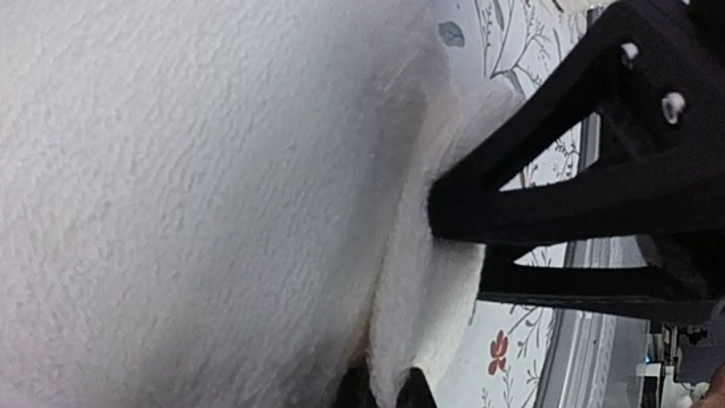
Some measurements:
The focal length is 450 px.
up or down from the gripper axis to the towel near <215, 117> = up
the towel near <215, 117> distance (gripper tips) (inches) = 2.7
